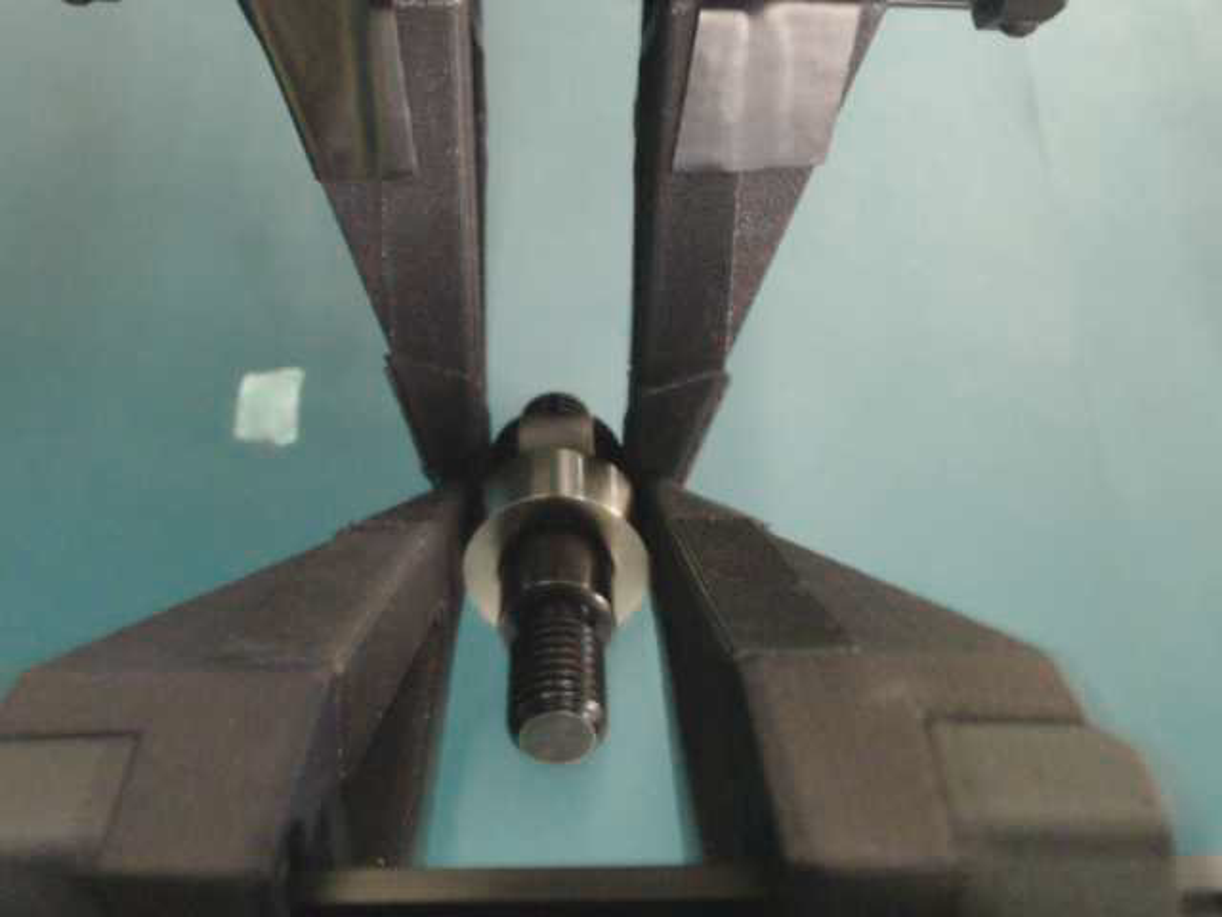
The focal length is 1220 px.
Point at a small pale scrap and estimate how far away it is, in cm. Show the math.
Location: (270, 405)
Edge pixels: (233, 402), (300, 408)
Size in the image = √((300 − 233)² + (408 − 402)²) = 67 px
Actual size ≈ 1.3 cm
Depth = focal length × actual size / size in the image = 1220 × 1.3 / 67 = 23.7 cm
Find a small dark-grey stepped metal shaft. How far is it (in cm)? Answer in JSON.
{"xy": [558, 669], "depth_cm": 13.7}
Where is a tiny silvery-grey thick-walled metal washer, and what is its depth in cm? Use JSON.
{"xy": [558, 482], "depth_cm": 15.7}
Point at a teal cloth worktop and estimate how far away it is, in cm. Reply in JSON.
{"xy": [993, 344], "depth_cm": 28.3}
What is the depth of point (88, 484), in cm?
23.1
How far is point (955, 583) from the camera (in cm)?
25.5
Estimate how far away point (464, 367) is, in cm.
13.9
